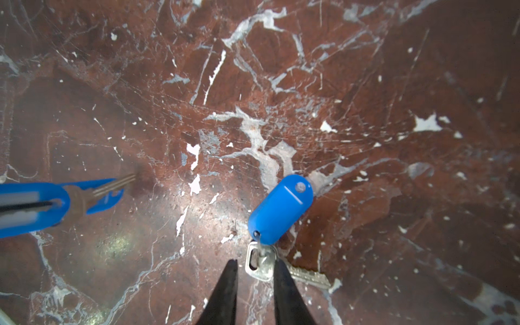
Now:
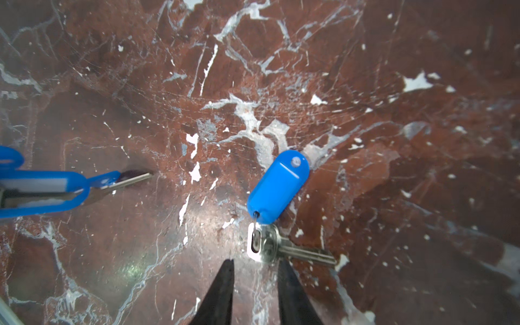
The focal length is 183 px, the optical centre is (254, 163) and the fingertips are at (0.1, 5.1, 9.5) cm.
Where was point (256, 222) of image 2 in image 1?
[256, 241]
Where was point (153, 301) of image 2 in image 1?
[146, 305]
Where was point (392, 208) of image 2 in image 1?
[388, 242]
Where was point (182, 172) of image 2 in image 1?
[181, 183]
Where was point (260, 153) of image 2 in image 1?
[264, 174]
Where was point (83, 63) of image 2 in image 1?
[69, 47]
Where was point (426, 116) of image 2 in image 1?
[431, 158]
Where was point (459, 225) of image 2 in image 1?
[446, 263]
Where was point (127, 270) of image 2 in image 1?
[119, 273]
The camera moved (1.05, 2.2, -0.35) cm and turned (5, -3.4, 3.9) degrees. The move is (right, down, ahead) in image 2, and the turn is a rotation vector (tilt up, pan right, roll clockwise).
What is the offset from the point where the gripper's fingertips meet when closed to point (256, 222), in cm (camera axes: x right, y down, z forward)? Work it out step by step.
Match in image 1: (256, 241)
Lens distortion: small
With the camera's turn undone = (256, 241) rotated by (-5, 3.4, -3.9) degrees = (273, 260)
Shift in y = 260 - 222 = 38 px
Pixels from centre = 260 - 163 = 97 px
Depth = (focal length × move down - pixels from centre × move ahead) / shift = (183 × 2.2 - 97 × (-0.35)) / 38 = (402.6 - (-33.95)) / 38 = 436.55 / 38 = 11.5 cm
Right of the camera ≈ 0.1 cm
Down from the camera ≈ 3.5 cm
Offset = (right, down, depth) - fingertips = (0.1, 3.5, 11.5) - (0.1, 5.1, 9.5) = (0.0, -1.6, 2.0) cm
Between the fingers? no
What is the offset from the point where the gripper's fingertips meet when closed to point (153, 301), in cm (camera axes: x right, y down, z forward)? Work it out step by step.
Match in image 1: (146, 305)
Lens distortion: small
With the camera's turn undone = (146, 305) rotated by (-5, 3.4, -3.9) degrees = (163, 334)
Shift in y = 334 - 301 = 33 px
Pixels from centre = 334 - 163 = 171 px
Depth = (focal length × move down - pixels from centre × move ahead) / shift = (183 × 2.2 - 171 × (-0.35)) / 33 = (402.6 - (-59.85)) / 33 = 462.45 / 33 = 14.0 cm
Right of the camera ≈ -7.7 cm
Down from the camera ≈ 9.8 cm
Offset = (right, down, depth) - fingertips = (-7.7, 9.8, 14.0) - (0.1, 5.1, 9.5) = (-7.8, 4.7, 4.5) cm
Between the fingers? no
